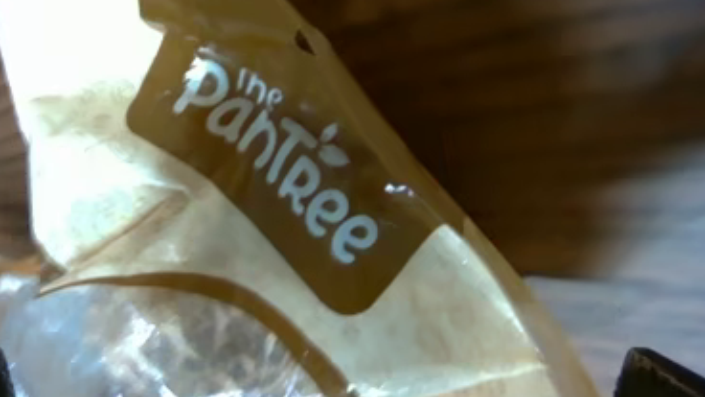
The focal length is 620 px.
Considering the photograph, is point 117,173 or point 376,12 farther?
point 117,173

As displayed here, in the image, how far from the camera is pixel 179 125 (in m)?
0.123

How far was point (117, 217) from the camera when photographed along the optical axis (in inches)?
5.38

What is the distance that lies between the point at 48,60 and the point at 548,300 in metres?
0.122

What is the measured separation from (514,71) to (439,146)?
2.3 cm

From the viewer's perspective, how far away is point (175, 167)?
127 mm

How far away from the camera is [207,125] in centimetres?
12.1

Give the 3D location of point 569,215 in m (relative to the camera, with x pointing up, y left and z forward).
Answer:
(-0.003, -0.042, 0.123)

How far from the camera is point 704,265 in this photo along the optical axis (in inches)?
4.66

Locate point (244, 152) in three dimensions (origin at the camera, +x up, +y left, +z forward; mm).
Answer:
(9, 21, 120)

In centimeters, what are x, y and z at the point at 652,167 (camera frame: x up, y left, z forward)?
(0.5, -5.1, 11.0)

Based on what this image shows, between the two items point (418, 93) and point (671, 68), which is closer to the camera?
point (671, 68)

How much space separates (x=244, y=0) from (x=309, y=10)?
0.041 feet

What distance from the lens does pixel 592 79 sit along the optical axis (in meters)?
0.104

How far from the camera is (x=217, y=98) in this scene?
11.9 centimetres

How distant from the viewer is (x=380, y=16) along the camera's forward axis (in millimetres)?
112

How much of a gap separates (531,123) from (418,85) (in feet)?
0.071

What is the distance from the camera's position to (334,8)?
115 mm
